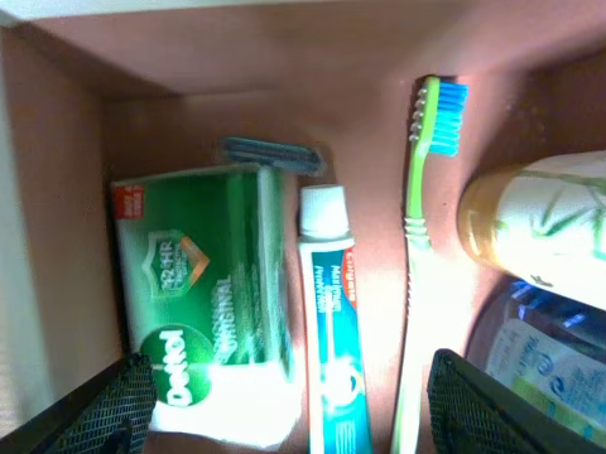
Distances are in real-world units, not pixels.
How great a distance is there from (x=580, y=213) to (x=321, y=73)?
94 millimetres

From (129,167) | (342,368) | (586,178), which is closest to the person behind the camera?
(586,178)

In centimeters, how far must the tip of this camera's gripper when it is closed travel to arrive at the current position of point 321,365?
8.1

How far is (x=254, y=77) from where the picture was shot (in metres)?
0.138

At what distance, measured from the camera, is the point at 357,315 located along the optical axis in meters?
0.174

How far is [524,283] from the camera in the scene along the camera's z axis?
18.5 cm

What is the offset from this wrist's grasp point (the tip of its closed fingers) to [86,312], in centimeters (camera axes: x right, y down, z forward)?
(-5.4, -1.0, 1.6)

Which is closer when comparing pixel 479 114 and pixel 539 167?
pixel 539 167

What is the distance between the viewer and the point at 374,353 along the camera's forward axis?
184 mm

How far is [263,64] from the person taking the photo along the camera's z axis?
12.7 cm

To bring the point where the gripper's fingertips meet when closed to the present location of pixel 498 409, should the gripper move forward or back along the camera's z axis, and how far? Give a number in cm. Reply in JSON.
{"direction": "back", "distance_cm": 2.8}

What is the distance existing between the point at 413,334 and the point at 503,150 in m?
0.092

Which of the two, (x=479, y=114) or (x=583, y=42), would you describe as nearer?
(x=583, y=42)

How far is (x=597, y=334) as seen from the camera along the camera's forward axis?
14.3cm

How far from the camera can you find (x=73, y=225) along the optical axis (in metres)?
0.105

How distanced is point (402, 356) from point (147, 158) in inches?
5.45

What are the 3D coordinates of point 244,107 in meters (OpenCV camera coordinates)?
(-0.023, -0.047, 0.160)

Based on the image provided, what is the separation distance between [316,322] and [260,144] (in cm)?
7.5

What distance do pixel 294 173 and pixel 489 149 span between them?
89mm

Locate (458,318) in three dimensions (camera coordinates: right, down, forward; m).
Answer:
(0.071, 0.042, 0.191)

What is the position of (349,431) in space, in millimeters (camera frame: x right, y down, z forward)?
(20, 88, 177)

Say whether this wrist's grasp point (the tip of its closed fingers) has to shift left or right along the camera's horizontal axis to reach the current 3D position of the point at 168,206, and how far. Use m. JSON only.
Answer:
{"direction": "left", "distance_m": 0.036}

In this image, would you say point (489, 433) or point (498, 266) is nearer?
point (489, 433)

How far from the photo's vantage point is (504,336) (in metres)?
0.176

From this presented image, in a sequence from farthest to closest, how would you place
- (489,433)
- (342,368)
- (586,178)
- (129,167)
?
(342,368), (129,167), (586,178), (489,433)

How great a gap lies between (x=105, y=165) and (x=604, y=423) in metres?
0.182

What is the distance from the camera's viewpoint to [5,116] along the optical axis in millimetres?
72
